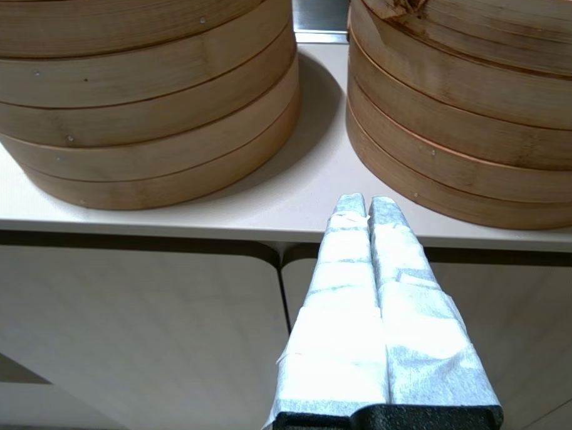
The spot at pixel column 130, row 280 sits 38 cm from the camera.
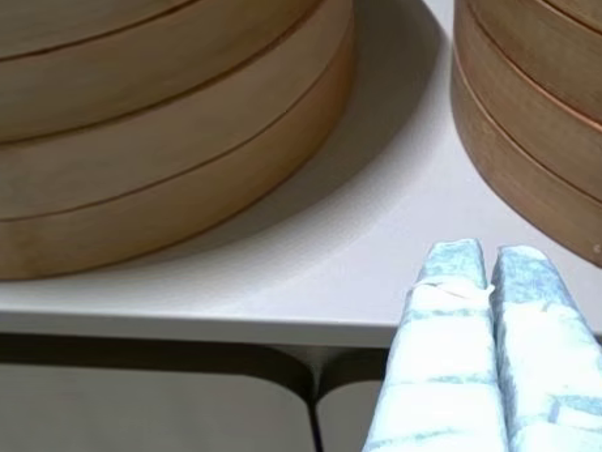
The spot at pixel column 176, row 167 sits 31 cm from the camera.
